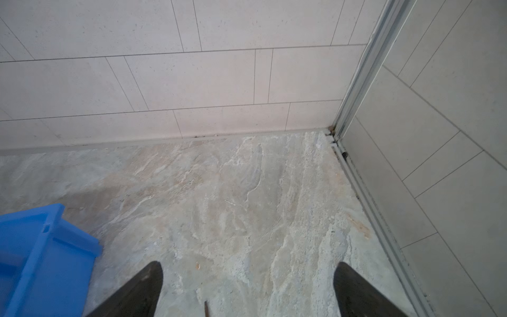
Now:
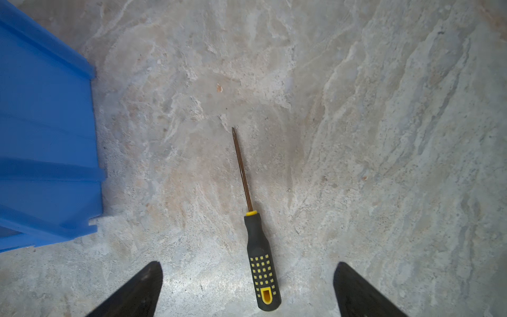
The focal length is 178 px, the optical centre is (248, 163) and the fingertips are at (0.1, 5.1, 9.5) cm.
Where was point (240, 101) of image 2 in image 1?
[212, 277]
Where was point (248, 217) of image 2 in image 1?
out of view
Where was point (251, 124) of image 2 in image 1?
[220, 297]
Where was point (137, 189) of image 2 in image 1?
out of view
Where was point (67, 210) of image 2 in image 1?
out of view
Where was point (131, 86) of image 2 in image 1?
[128, 262]
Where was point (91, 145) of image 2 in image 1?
out of view
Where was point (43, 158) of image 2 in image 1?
out of view
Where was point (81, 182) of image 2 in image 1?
out of view
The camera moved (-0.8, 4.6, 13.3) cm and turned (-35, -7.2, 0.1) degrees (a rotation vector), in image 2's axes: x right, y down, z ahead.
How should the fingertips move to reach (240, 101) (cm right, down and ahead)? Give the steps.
Match in image 1: (212, 277)
Lens distortion: small, but non-square pixels can throw off triangulation
Depth ≈ 22.4 cm
Right of the camera ≈ -0.9 cm
Down from the camera ≈ -7.2 cm
From the fingertips = (right, down, depth) - fingertips = (-0.9, -7.2, 22.4) - (0.1, 5.1, 9.5) = (-1.0, -12.3, 12.9) cm
Is that point where the fingertips would close? no
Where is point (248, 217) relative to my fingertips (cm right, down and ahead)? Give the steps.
Match in image 1: out of view, so can't triangulate
Depth ≈ 19.8 cm
Right of the camera ≈ 0.0 cm
Down from the camera ≈ 5.6 cm
From the fingertips = (right, down, depth) - fingertips = (0.0, 5.6, 19.8) - (0.1, 5.1, 9.5) = (-0.1, 0.5, 10.3) cm
Is that point where the fingertips would close? no
